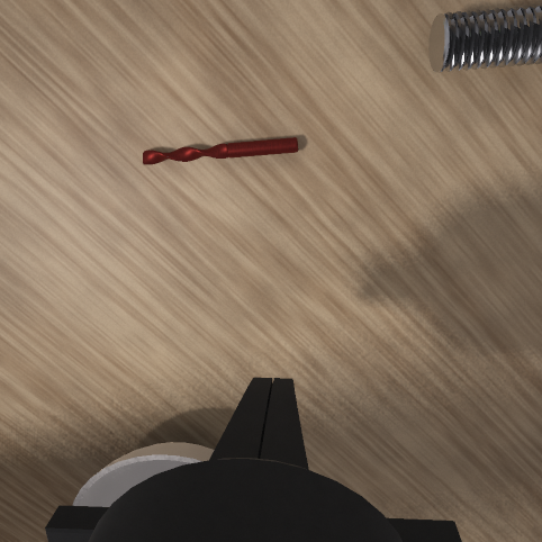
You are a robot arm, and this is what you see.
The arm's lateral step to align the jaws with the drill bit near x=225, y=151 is 0.024 m left.
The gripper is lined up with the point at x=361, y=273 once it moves 0.039 m right and 0.018 m up.
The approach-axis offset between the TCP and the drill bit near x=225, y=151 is 0.054 m.
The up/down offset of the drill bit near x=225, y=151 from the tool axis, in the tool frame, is 0.077 m up.
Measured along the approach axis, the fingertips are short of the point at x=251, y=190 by 0.059 m.
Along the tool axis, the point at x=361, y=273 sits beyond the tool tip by 0.059 m.
